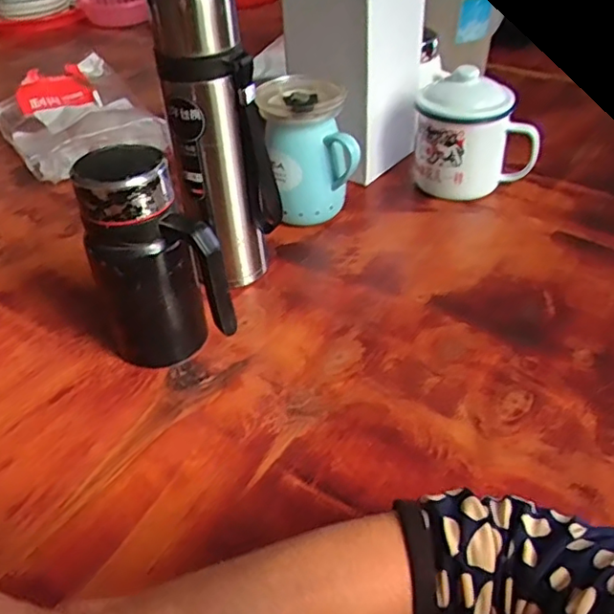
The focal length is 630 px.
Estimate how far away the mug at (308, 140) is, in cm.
61.5
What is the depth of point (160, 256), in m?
0.41
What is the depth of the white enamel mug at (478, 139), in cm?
65.9
